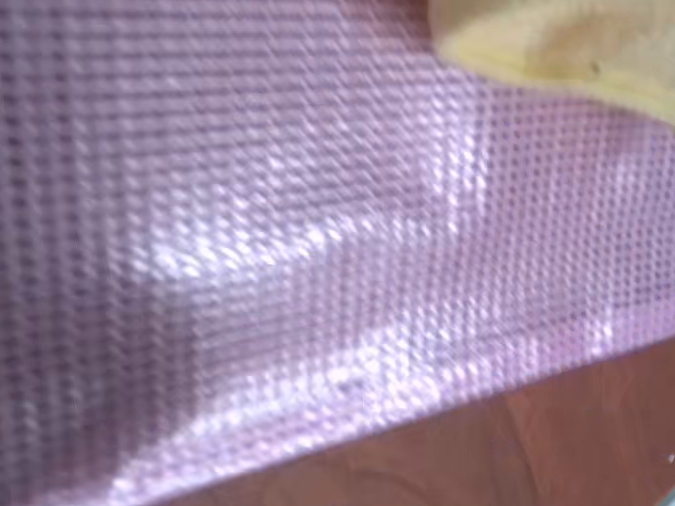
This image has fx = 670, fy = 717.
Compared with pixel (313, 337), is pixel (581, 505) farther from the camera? yes
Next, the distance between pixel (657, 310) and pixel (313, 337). 104 millimetres
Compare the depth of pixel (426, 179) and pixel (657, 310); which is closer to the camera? pixel (426, 179)
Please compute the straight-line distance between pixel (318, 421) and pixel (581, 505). 97 millimetres
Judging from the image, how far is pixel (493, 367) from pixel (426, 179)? 51 millimetres
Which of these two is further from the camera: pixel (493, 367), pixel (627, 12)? pixel (493, 367)
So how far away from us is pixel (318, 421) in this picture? 138 millimetres
